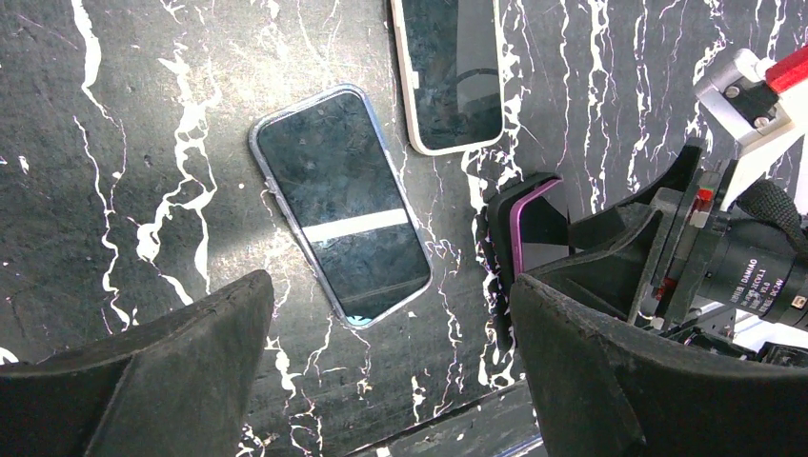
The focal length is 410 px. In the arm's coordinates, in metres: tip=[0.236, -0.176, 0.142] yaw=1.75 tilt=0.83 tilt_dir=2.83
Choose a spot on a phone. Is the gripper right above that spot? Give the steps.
Phone: at (318, 148)
Spot straight below the gripper: (305, 232)
Offset right in the image ≈ 0.009 m
Offset up in the image ≈ 0.050 m
Image right, in the arm's axes = (cos(yaw), sin(yaw)) = (cos(1.75), sin(1.75)) = (-0.178, 0.984)
Image up, in the arm's axes = (-sin(yaw), cos(yaw)) = (-0.984, -0.178)
Move = offset right × image right + offset up × image up = 0.009 × (-0.178, 0.984) + 0.050 × (-0.984, -0.178) = (-0.051, 0.000) m
Goal = tip + move = (0.236, -0.176) + (-0.051, 0.000) = (0.185, -0.176) m
Distance to move = √((-0.051)² + 0.000²) = 0.051 m
Lined up (within 0.02 m)? 0.051 ≥ 0.02, so no
